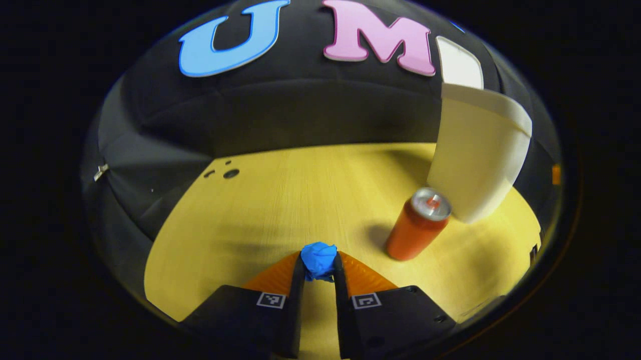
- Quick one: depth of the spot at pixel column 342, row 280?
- Somewhere near 8.9 centimeters.
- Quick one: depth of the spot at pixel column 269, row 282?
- Somewhere near 8.2 centimeters.
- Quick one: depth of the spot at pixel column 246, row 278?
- Somewhere near 18.4 centimeters.
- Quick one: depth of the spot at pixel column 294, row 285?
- Somewhere near 8.1 centimeters.
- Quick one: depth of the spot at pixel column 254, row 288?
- Somewhere near 7.1 centimeters.
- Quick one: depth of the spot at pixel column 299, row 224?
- Somewhere near 28.1 centimeters.
